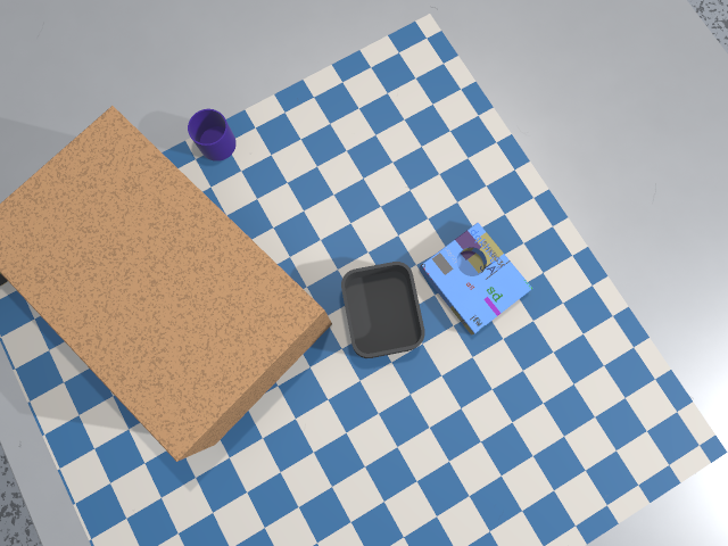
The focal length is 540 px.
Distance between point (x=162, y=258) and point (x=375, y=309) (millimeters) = 164
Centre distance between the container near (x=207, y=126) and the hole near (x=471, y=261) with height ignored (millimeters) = 231
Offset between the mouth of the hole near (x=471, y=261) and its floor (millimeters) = 12
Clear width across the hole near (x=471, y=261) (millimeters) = 23
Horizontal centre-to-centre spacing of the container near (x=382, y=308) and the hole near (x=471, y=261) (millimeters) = 80
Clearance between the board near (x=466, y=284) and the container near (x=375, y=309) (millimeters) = 11
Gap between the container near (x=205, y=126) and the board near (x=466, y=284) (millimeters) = 183
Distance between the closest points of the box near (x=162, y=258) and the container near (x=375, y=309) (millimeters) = 12
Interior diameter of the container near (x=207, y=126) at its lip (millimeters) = 29
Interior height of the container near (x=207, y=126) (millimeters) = 28
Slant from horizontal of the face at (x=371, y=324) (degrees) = 0
